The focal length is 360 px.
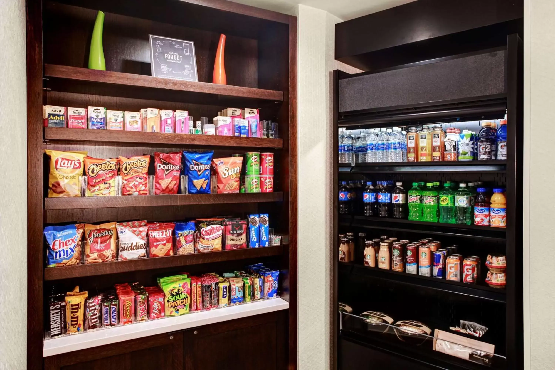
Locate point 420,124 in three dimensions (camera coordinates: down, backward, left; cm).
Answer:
(-37, -222, -88)

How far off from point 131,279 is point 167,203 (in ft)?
1.89

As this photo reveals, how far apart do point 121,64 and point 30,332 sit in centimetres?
152

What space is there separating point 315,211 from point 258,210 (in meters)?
0.44

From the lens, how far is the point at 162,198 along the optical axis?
6.61 feet

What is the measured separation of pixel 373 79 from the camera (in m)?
2.29

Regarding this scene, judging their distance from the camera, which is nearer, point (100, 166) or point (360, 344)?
point (100, 166)

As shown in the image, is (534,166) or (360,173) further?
(360,173)

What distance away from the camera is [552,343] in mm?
1664

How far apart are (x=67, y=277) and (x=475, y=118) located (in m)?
2.36

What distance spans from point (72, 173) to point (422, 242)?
2.06m

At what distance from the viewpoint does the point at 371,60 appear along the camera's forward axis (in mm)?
2568

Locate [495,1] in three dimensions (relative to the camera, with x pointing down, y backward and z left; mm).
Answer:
(-962, -1887, -1145)

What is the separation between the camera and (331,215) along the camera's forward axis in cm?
248

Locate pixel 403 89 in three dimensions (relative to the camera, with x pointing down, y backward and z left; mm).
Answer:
(-570, -2154, -757)

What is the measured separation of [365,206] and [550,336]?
3.83 feet

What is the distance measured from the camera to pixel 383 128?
2430mm

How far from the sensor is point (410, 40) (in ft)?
7.13

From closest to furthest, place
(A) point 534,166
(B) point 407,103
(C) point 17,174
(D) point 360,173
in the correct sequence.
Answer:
(C) point 17,174 → (A) point 534,166 → (B) point 407,103 → (D) point 360,173

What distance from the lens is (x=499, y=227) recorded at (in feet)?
6.14

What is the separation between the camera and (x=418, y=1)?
2.13 metres

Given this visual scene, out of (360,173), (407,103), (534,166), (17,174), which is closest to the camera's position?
(17,174)
